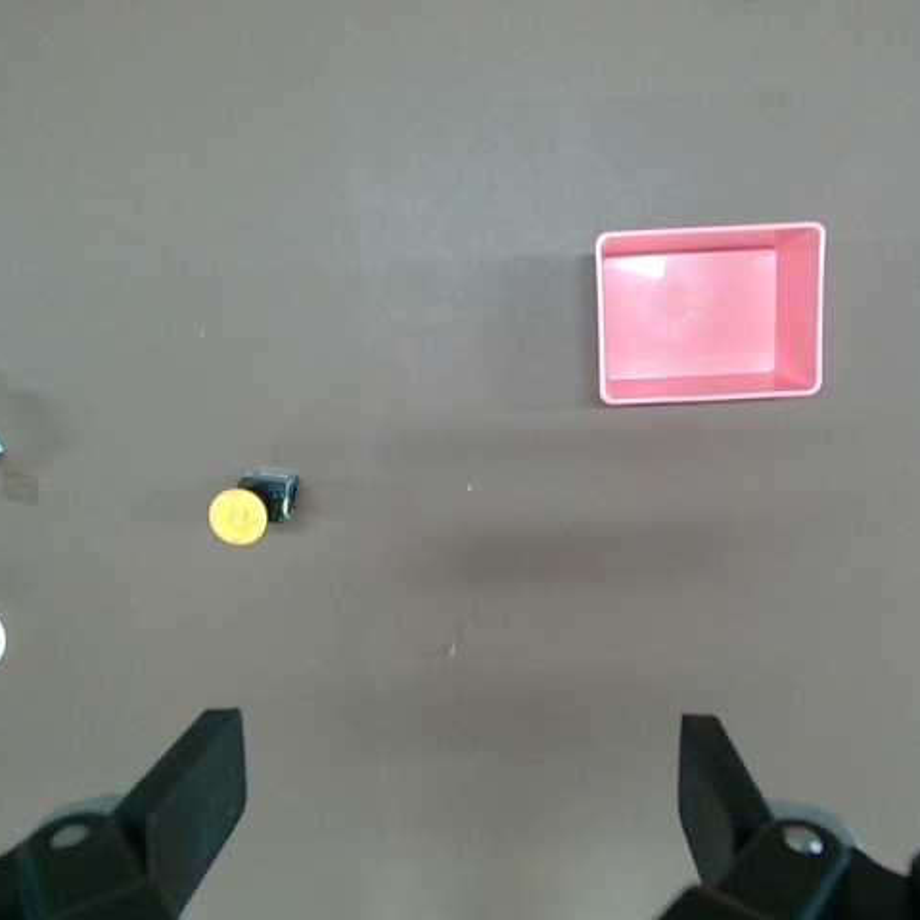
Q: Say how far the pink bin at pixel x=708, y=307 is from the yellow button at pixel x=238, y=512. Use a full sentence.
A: The pink bin at pixel x=708, y=307 and the yellow button at pixel x=238, y=512 are 36.2 centimetres apart.
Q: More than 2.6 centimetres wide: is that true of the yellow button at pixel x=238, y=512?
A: yes
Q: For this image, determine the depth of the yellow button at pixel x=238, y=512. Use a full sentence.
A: The depth of the yellow button at pixel x=238, y=512 is 50.4 centimetres.
